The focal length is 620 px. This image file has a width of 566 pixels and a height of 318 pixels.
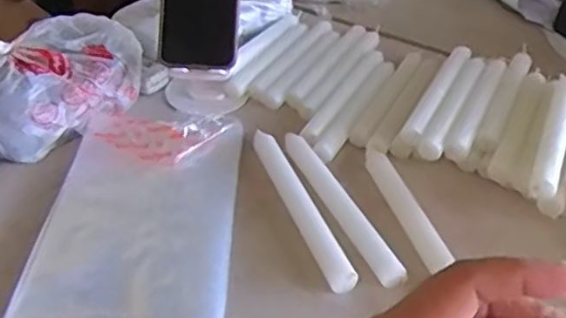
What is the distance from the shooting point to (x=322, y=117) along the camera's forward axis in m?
0.674

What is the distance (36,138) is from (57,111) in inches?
1.28

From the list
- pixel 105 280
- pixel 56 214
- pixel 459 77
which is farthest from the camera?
pixel 459 77

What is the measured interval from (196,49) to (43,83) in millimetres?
158

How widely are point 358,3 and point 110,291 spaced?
2.025 feet

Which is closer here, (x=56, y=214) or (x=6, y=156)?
(x=56, y=214)

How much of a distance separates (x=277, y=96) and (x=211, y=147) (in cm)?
11.7

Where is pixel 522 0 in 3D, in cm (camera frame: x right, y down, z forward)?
(35.6, -23.6, 90.1)

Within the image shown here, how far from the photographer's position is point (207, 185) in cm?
59.1

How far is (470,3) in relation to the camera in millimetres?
975

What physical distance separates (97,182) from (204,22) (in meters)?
0.207

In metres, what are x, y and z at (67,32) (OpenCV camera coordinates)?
(-0.233, -0.138, 0.676)

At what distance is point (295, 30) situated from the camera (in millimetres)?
830

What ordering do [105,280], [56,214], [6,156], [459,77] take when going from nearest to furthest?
1. [105,280]
2. [56,214]
3. [6,156]
4. [459,77]

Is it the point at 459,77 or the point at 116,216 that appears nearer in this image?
the point at 116,216

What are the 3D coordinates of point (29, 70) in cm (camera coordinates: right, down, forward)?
(-25.3, -8.9, 62.4)

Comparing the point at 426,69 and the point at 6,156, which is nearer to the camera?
the point at 6,156

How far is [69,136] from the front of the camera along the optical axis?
641 millimetres

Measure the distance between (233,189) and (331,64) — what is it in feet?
0.801

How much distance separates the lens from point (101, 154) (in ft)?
2.014

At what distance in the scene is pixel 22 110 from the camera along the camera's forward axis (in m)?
0.597

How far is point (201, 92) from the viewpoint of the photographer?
0.716m

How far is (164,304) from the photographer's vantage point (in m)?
0.481
